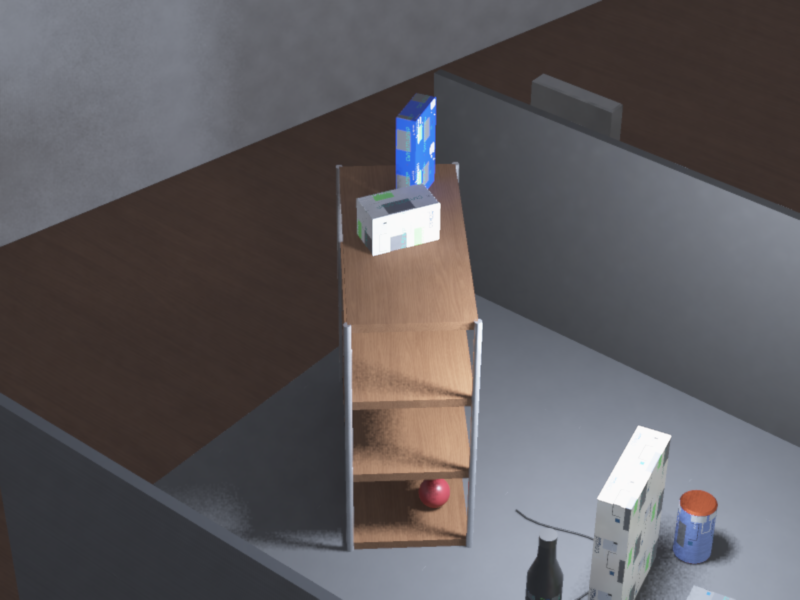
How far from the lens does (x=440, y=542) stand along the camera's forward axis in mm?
3214

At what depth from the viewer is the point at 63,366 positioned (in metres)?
5.054

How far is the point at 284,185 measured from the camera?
578.8 cm

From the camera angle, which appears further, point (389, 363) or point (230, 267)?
point (230, 267)

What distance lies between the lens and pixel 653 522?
3.094m

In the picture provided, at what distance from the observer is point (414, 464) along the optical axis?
312.7 cm

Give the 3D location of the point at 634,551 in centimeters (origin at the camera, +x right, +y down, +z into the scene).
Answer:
(38.7, 41.5, 300.7)

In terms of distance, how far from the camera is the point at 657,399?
3.546m

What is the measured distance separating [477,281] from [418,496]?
0.646 metres

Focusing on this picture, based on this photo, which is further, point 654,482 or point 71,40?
point 71,40

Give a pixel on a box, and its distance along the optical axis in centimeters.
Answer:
(629, 518), 290.3 centimeters

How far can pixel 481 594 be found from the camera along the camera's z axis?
312.8 centimetres

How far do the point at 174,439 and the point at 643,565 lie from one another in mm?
1978

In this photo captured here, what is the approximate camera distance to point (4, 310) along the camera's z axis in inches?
206.96

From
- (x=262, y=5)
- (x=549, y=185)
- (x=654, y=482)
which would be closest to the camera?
(x=654, y=482)

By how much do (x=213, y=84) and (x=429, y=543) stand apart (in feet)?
9.333

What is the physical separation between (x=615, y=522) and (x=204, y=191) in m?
3.076

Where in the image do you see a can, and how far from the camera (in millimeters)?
[695, 526], 3131 millimeters

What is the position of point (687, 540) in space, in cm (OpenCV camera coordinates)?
(49.8, 41.6, 315.7)
